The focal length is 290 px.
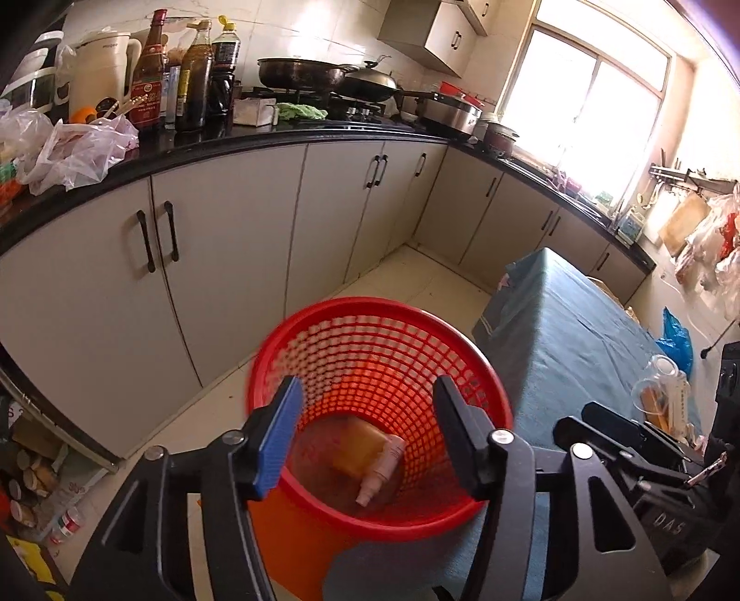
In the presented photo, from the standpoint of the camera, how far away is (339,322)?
0.265 meters

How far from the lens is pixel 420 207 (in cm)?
162.7

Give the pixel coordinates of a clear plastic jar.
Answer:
(661,392)

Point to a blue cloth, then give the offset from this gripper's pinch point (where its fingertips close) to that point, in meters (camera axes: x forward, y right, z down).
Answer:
[568,332], offset (0.212, 0.295, 0.003)

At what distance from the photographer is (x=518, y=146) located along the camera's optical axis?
5.487 feet

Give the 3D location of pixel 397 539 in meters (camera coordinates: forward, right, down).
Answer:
(0.123, 0.017, 0.135)

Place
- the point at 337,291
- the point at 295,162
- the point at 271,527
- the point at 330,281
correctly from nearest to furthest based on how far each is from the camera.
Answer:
the point at 271,527 < the point at 295,162 < the point at 330,281 < the point at 337,291

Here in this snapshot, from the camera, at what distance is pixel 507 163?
4.436ft

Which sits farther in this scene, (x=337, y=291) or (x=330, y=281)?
(x=337, y=291)

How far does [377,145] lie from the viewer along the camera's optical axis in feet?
2.822

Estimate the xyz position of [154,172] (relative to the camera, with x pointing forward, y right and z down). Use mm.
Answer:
(327, -350, -221)

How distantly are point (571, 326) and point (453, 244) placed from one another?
145.0cm

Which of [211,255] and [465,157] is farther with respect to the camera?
[465,157]

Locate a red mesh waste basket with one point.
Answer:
[377, 323]

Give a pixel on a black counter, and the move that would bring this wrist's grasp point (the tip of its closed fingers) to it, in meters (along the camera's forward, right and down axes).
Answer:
(286, 133), offset (0.388, -0.178, -0.413)

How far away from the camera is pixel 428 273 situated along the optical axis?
5.605 ft

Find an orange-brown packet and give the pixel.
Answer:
(359, 445)

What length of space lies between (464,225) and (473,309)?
516mm

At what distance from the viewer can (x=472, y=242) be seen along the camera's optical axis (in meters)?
1.647

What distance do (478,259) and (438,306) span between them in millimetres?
464

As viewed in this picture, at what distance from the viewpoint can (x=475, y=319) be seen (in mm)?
1525

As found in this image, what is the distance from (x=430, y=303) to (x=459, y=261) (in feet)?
1.463

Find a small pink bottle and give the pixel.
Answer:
(382, 472)
